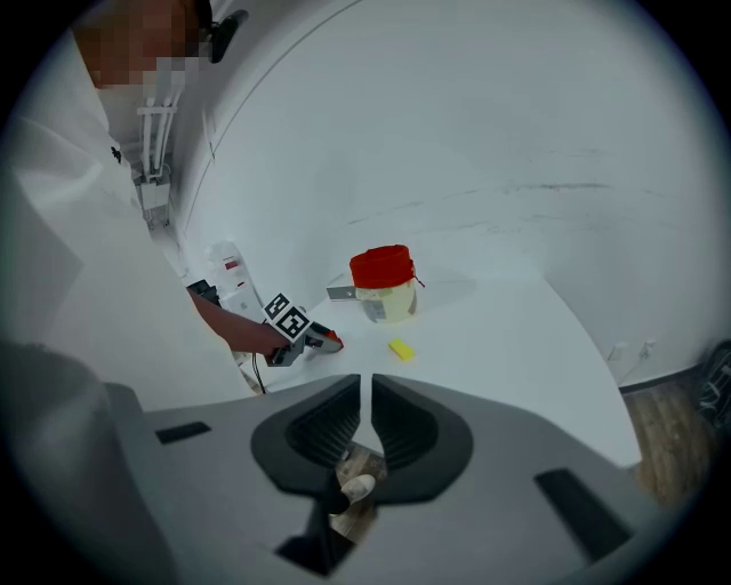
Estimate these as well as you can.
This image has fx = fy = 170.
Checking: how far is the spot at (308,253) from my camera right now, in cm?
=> around 91.6 cm
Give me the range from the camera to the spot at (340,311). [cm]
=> around 65.4 cm
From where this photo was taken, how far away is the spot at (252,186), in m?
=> around 0.910 m
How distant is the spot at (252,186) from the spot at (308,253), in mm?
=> around 629 mm
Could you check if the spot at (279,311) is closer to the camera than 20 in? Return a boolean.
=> true
